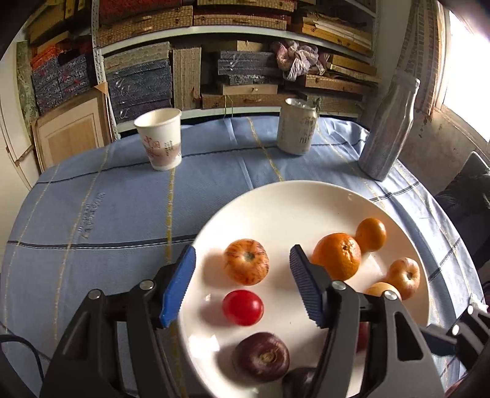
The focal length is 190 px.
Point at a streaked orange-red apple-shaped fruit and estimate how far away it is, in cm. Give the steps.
Location: (246, 262)
Endpoints: (224, 262), (269, 262)
Size in pixels = 269 - 224 = 45 px
True size ≈ 3.6 cm
Depth = focal length × true size / size in pixels = 190 × 3.6 / 45 = 15.2 cm
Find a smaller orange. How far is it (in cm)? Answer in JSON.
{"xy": [371, 234], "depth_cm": 16.4}
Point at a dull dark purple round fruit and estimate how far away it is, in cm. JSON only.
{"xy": [260, 357], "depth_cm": 9.7}
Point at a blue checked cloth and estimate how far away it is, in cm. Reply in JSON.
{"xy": [92, 214], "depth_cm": 21.0}
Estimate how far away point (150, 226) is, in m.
0.206
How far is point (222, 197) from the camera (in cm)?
24.4
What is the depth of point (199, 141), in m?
0.338
